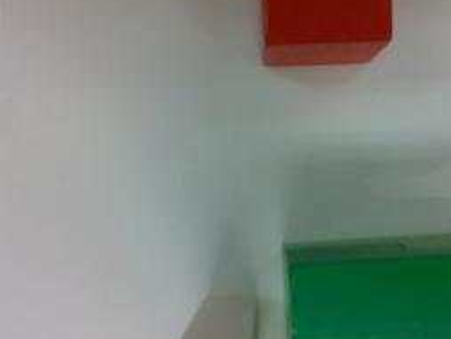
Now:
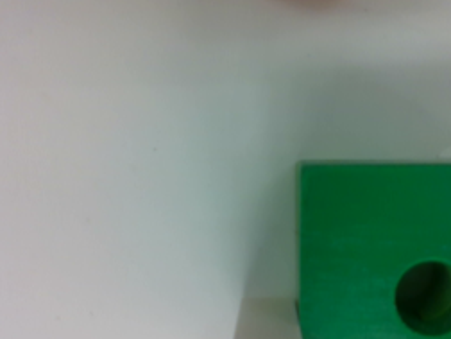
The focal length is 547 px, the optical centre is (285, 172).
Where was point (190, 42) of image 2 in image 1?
[204, 122]
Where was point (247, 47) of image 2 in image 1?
[261, 126]
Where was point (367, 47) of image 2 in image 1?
[379, 125]
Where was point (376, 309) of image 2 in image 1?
out of view
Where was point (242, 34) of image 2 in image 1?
[255, 114]
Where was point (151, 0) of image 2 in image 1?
[166, 82]
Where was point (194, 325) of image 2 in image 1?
out of view
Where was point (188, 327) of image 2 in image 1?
out of view
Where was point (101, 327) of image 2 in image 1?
out of view
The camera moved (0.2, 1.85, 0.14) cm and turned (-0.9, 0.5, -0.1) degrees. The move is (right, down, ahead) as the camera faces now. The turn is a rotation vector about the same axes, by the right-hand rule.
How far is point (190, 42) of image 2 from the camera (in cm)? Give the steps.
Match in image 1: (204, 122)
Lens distortion: small
With the camera's turn undone = (204, 122) rotated by (0.9, -0.5, 0.1) degrees = (199, 113)
Shift in y = 113 - 42 = 71 px
Pixels from centre = 113 - 172 = -59 px
Depth = (focal length · move down - pixels from centre · move ahead) / shift = (547 · 1.85 - (-59) · 0.14) / 71 = (1011.95 - (-8.26)) / 71 = 1020.21 / 71 = 14.4 cm
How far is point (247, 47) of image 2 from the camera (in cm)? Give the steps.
Match in image 1: (261, 126)
Lens distortion: small
With the camera's turn undone = (261, 126) rotated by (0.9, -0.5, 0.1) degrees = (256, 117)
Shift in y = 117 - 47 = 70 px
Pixels from centre = 117 - 172 = -55 px
Depth = (focal length · move down - pixels from centre · move ahead) / shift = (547 · 1.85 - (-55) · 0.14) / 70 = (1011.95 - (-7.7)) / 70 = 1019.65 / 70 = 14.6 cm
